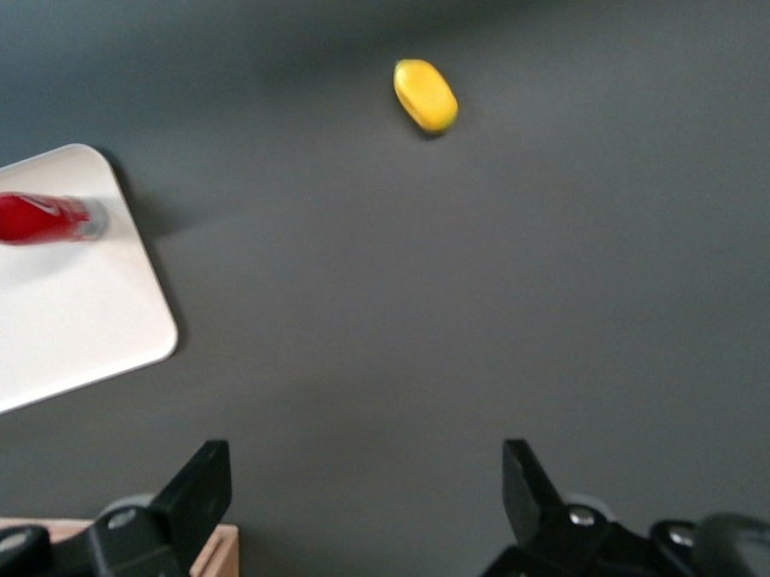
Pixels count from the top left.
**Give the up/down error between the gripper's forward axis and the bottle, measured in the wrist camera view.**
3.2 in up

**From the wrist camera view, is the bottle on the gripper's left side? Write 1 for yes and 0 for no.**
1

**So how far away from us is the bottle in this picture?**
16.5 in

